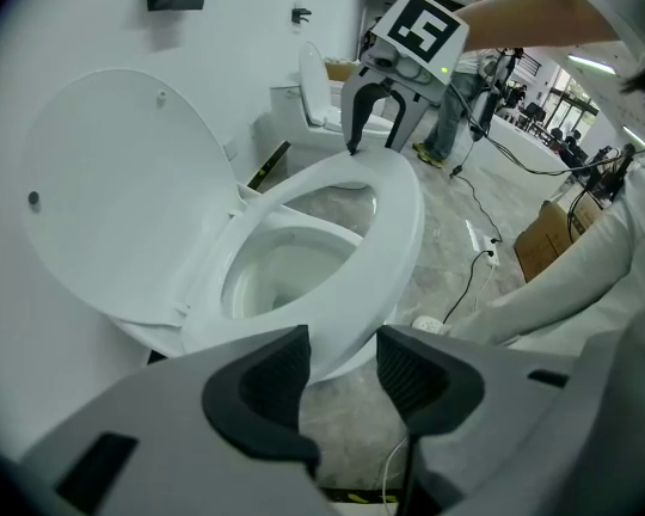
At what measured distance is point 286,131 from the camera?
0.881 metres

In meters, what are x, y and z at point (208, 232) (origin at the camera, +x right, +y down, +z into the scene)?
(-0.250, -0.052, 0.364)

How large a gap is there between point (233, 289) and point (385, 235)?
0.395 m

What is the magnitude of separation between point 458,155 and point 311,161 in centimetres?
200.9

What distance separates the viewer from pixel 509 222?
45.38 inches

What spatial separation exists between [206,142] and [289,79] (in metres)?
0.764

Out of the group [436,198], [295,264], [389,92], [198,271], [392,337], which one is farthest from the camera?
[436,198]

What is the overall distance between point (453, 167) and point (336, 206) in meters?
1.554

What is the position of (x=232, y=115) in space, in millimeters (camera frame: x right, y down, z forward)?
(-465, -686, 696)

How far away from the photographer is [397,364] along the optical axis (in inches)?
2.81

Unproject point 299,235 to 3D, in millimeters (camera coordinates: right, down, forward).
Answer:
(-56, -52, 426)

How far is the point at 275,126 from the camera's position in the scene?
0.863m

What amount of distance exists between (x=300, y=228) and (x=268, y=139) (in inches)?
40.35

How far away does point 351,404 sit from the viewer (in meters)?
0.571

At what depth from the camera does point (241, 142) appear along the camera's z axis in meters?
0.843

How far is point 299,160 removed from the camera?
1078 millimetres

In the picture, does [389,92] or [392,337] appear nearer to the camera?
[392,337]

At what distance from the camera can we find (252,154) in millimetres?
975

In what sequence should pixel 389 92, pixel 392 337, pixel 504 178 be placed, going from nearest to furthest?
1. pixel 392 337
2. pixel 389 92
3. pixel 504 178

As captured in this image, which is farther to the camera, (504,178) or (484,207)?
(504,178)

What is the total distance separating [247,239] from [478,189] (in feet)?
6.906

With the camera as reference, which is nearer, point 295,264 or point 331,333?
point 331,333

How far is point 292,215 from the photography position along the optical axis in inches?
17.58
